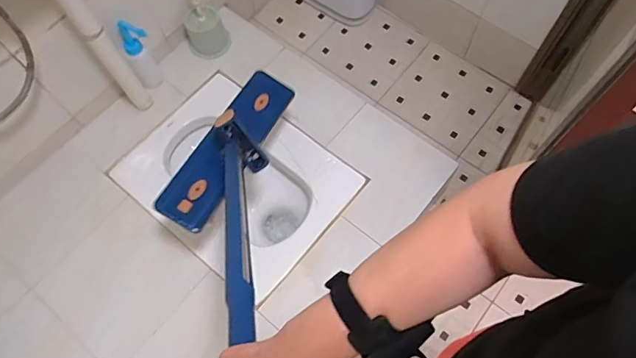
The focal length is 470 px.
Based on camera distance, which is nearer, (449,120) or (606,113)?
(606,113)

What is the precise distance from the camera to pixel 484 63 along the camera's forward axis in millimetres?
1471

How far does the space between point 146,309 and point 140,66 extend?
2.095ft

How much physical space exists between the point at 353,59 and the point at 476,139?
47.9 centimetres

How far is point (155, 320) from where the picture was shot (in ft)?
3.505

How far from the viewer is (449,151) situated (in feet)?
4.582

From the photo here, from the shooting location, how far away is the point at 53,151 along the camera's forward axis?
124.1cm

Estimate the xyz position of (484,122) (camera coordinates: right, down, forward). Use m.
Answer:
(0.503, -0.171, 1.403)

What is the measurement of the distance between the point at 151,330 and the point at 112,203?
1.117 ft

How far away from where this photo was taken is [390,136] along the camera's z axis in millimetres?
1213

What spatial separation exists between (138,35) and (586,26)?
1.113 m

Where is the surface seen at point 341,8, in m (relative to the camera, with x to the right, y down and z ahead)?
(0.081, -0.585, 1.600)

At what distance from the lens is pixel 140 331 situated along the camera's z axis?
1056mm

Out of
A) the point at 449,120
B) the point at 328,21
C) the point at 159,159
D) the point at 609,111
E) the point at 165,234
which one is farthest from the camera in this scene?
the point at 328,21

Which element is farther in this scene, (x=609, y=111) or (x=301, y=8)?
(x=301, y=8)

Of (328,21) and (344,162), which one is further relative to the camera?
(328,21)

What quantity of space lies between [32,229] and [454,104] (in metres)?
1.216

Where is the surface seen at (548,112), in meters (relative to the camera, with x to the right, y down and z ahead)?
(0.687, -0.197, 1.377)

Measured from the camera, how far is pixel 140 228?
1146 mm

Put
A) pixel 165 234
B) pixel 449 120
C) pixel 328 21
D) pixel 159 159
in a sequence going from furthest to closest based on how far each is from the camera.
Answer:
pixel 328 21 > pixel 449 120 > pixel 159 159 > pixel 165 234

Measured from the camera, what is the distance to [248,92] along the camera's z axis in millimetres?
1076

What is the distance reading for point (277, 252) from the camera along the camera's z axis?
1.136 metres

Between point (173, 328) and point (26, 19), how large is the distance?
0.734 meters
